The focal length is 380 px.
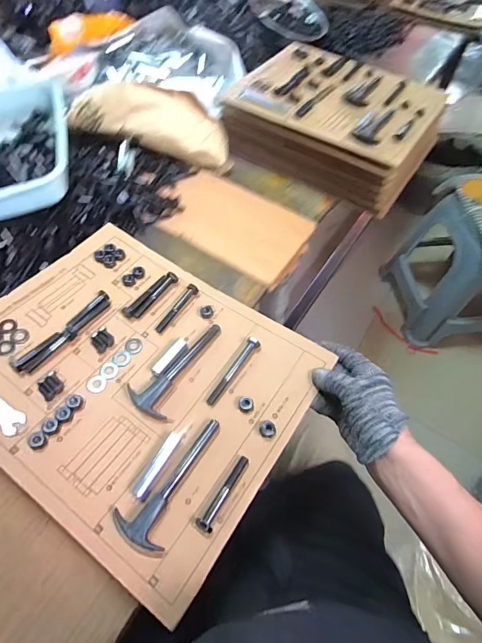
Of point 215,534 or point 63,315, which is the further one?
point 63,315

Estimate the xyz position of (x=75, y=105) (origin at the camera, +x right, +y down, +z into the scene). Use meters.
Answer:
(-0.329, -0.428, 0.731)

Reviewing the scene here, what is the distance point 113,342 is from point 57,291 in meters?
0.11

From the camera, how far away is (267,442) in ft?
1.31

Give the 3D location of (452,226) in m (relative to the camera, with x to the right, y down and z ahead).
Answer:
(0.691, -0.311, 1.228)

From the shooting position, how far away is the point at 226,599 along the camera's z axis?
1.578 ft

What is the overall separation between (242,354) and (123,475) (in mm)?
179

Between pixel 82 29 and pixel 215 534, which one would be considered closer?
pixel 215 534

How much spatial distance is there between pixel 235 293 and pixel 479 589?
468 millimetres

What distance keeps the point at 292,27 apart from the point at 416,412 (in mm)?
1383

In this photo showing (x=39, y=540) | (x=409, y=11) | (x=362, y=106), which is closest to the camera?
(x=39, y=540)

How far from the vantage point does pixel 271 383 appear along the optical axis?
42.8 cm

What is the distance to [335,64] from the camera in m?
0.82

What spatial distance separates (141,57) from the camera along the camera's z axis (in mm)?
849

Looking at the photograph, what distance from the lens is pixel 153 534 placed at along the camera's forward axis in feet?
1.16

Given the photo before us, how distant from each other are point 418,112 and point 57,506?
0.86 metres

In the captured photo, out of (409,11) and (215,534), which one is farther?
(409,11)

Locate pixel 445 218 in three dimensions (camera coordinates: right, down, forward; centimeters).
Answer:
(68.8, -34.8, 126.4)

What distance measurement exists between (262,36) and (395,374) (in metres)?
1.24

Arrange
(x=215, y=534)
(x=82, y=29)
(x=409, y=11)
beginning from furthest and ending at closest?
(x=409, y=11) → (x=82, y=29) → (x=215, y=534)

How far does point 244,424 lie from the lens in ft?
1.34

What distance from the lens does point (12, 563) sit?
1.344 feet

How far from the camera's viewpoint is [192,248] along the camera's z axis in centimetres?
69.0
